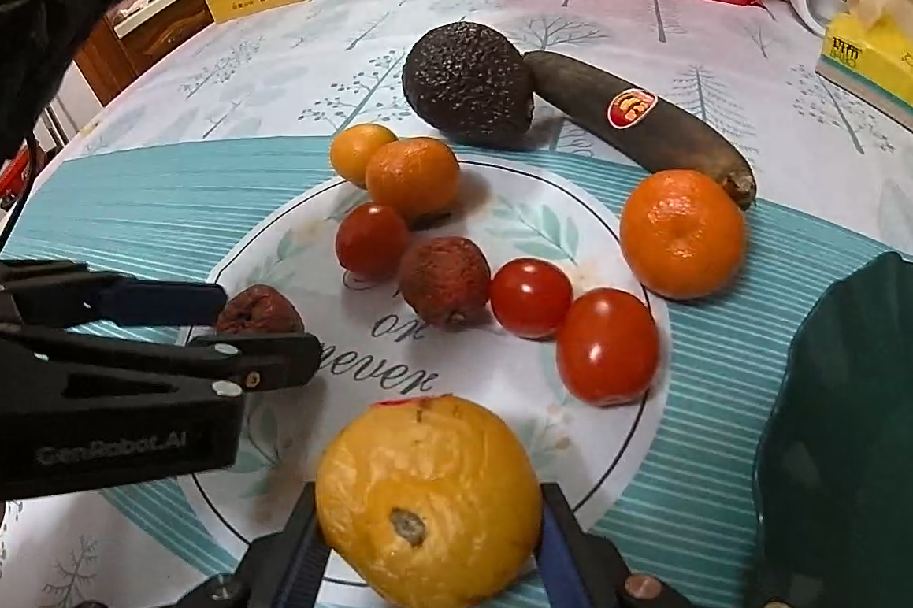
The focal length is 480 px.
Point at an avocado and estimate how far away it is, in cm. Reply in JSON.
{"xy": [466, 79], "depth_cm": 19.0}
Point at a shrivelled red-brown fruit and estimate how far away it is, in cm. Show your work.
Position in the image: (444, 276)
Edge pixels: (398, 281), (490, 281)
Apparent size = 490 - 398 = 92 px
Actual size ≈ 3.0 cm
Distance from the camera = focal length · actual size / apparent size = 480 · 3.0 / 92 = 15.7 cm
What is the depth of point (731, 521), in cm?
12.0
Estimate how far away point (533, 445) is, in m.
0.146
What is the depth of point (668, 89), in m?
0.234
